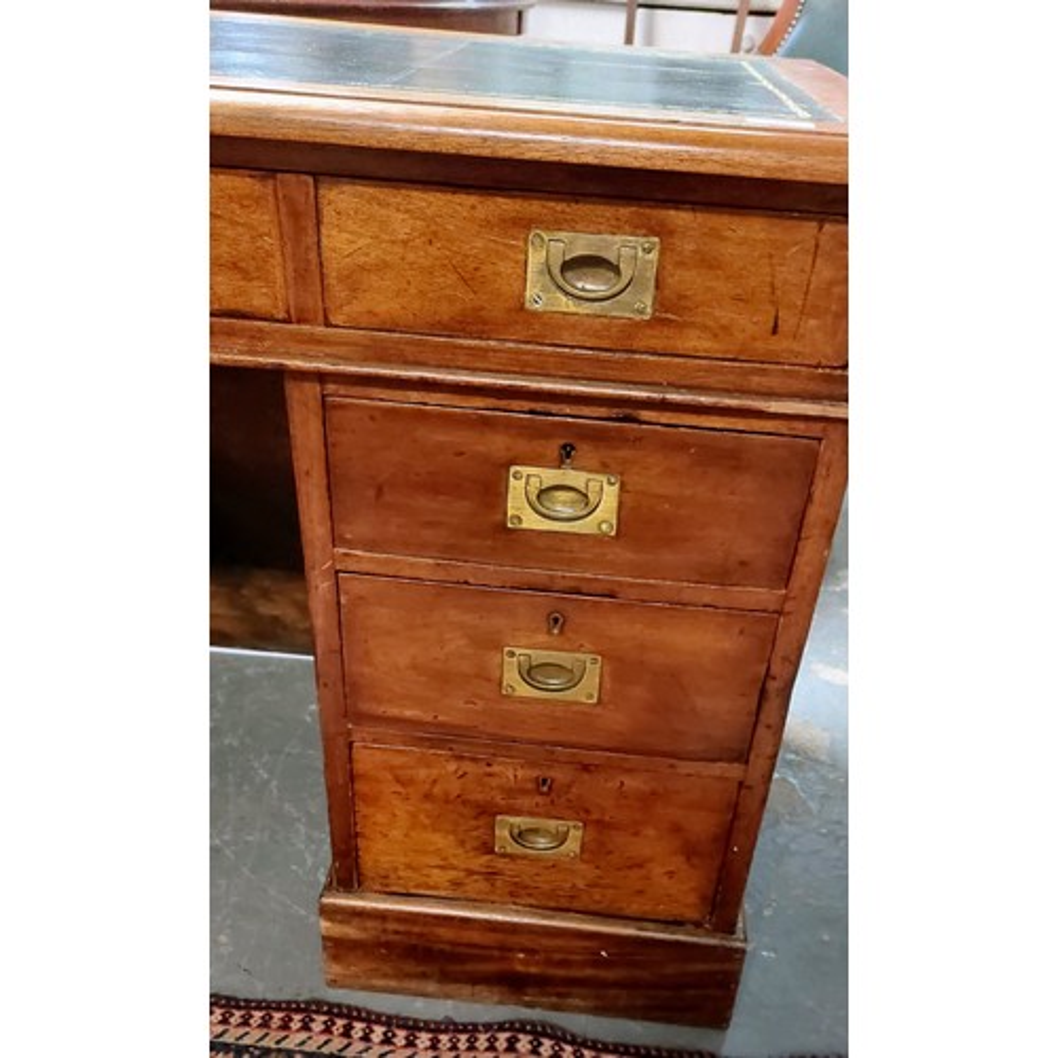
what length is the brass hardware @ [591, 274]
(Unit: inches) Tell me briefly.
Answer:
Probably 3.8 in.
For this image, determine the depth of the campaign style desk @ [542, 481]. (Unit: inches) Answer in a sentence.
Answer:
Its depth is about 49.1 in.
